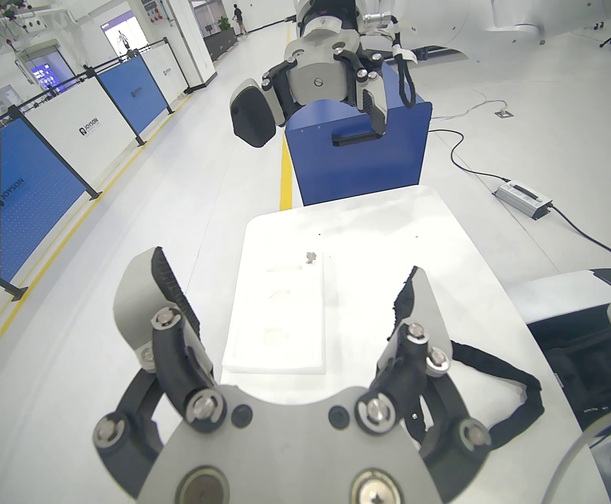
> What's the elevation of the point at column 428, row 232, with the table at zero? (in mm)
0 millimetres
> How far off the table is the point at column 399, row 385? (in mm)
390 millimetres
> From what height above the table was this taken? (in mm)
471 millimetres
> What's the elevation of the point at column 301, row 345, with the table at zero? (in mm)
33 millimetres
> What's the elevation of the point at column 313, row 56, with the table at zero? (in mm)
435 millimetres
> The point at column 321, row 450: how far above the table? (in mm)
404 millimetres
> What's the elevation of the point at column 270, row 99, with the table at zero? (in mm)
410 millimetres
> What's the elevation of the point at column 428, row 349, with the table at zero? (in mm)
381 millimetres
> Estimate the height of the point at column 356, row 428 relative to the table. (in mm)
400 millimetres
